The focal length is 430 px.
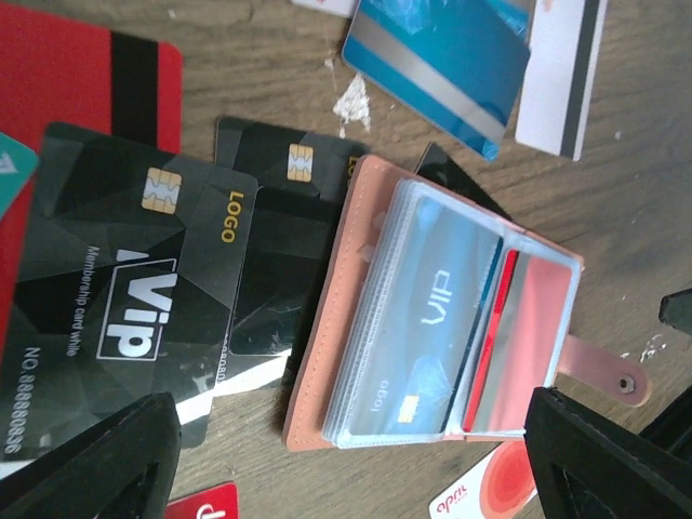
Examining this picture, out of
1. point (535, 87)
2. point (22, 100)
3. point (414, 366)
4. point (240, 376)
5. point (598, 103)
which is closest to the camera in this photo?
point (22, 100)

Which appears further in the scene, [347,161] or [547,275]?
[547,275]

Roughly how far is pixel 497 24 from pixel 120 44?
0.142 meters

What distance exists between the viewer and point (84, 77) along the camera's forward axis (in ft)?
0.335

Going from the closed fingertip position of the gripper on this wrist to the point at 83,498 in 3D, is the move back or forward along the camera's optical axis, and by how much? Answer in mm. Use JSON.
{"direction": "back", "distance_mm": 32}

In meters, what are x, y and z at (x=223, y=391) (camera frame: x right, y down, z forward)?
(-0.040, 0.041, 0.134)

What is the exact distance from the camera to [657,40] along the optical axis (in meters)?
0.244

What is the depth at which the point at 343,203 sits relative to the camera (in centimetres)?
14.7

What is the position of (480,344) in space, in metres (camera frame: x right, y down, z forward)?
(0.057, 0.035, 0.184)

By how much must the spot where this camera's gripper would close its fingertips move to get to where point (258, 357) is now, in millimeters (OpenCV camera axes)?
(-31, -4, 44)

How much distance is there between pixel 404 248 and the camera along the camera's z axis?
14.3cm

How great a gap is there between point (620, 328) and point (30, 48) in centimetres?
32.1

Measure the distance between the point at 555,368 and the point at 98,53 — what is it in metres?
0.233

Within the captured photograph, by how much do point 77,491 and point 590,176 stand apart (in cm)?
25.2

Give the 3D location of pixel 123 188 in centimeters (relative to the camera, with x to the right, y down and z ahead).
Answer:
(-5.9, -2.0, 11.0)

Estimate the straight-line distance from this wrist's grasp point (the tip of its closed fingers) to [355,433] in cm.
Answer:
5.6

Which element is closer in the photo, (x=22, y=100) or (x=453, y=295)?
(x=22, y=100)

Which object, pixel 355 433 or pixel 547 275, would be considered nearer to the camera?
pixel 355 433

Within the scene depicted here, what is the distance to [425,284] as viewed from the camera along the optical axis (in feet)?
0.500

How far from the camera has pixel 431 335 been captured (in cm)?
16.0

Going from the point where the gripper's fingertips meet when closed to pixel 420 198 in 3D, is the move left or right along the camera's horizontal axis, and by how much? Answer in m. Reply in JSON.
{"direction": "right", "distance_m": 0.023}

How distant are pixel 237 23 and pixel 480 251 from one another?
11.5 cm

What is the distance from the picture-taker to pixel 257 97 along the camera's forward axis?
126 millimetres

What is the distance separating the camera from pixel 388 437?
0.156 meters

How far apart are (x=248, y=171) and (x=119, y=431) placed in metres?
0.080

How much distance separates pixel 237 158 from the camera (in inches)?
4.95

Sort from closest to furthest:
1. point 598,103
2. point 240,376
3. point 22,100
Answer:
point 22,100
point 240,376
point 598,103
